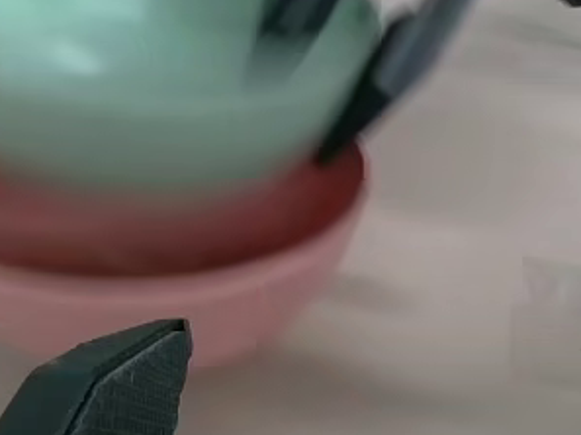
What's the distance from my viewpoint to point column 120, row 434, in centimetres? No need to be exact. 8
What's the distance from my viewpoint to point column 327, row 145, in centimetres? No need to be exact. 23
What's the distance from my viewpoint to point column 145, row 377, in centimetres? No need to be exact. 9
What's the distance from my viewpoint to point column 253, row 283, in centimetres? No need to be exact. 20
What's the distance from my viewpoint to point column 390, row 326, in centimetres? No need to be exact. 26
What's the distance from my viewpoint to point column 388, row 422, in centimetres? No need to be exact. 23
